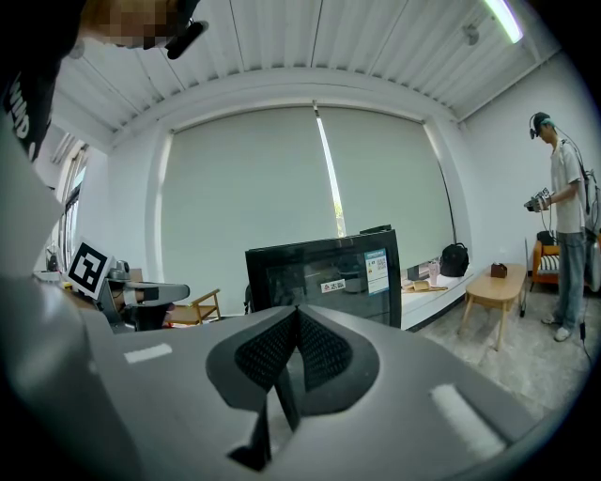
deeper object, the spot at (328, 109) vs the fridge door @ (323, 277) - the spot at (328, 109)
measured depth of the spot at (240, 162) - 1.25m
far object the spot at (387, 143) vs the spot at (188, 168) - the spot at (387, 143)
the spot at (411, 130) depth (from camera) - 1.48m
range to the spot at (400, 201) - 1.36m
the spot at (308, 117) range from camera - 1.35m
